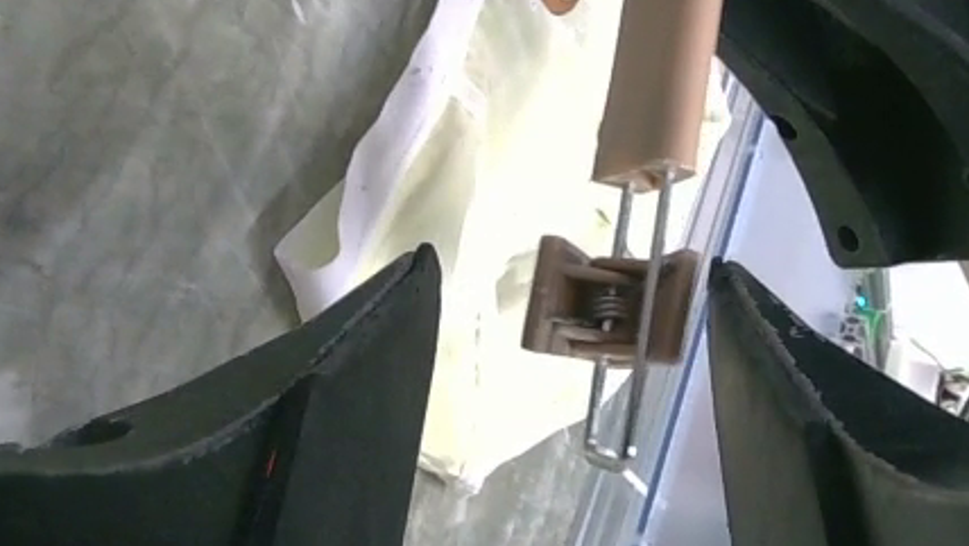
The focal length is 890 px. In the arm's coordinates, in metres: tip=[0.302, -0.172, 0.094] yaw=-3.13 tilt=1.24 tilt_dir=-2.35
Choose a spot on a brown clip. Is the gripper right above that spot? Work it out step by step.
Brown clip: pixel (582, 306)
Going straight down, the gripper lands at: (542, 272)
Error right in the picture ≈ 0.009 m
Error up in the picture ≈ -0.008 m
Picture right, in the arm's axes = (cos(yaw), sin(yaw)) = (cos(-3.13), sin(-3.13)) = (-1.000, -0.012)
Picture up, in the arm's axes = (-sin(yaw), cos(yaw)) = (0.012, -1.000)
Move = error right · picture right + error up · picture up = 0.009 · (-1.000, -0.012) + (-0.008) · (0.012, -1.000) = (-0.009, 0.008) m
Goal = tip + move = (0.302, -0.172) + (-0.009, 0.008) = (0.293, -0.164) m
Distance to move = √((-0.009)² + 0.008²) = 0.012 m
Lined up (within 0.02 m)? 0.012 < 0.02, so yes
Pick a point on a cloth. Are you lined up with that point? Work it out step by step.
Cloth: pixel (472, 164)
Going straight down, the gripper lands at: (542, 272)
Error right in the picture ≈ 0.074 m, after correcting for the viewing angle (in raw pixels, the point is left of the landing spot)
Error up in the picture ≈ 0.005 m
Picture right, in the arm's axes = (cos(yaw), sin(yaw)) = (cos(-3.13), sin(-3.13)) = (-1.000, -0.012)
Picture up, in the arm's axes = (-sin(yaw), cos(yaw)) = (0.012, -1.000)
Move = error right · picture right + error up · picture up = 0.074 · (-1.000, -0.012) + 0.005 · (0.012, -1.000) = (-0.074, -0.006) m
Goal = tip + move = (0.302, -0.172) + (-0.074, -0.006) = (0.228, -0.178) m
Distance to move = √((-0.074)² + (-0.006)²) = 0.074 m
Lined up (within 0.02 m)? 0.074 ≥ 0.02, so no
